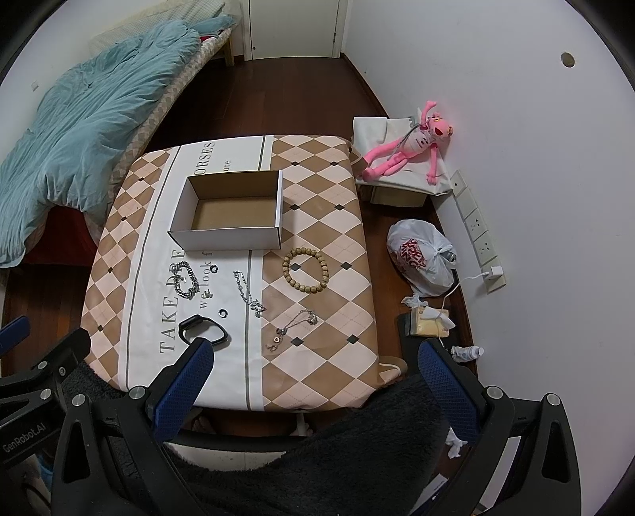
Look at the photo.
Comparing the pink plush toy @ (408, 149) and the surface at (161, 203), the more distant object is the pink plush toy @ (408, 149).
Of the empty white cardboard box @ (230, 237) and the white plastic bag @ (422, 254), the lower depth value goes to the empty white cardboard box.
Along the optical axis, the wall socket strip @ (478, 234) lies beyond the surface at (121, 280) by 12 inches.
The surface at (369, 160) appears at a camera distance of 32 inches.
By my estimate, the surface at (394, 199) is 35 inches from the camera.
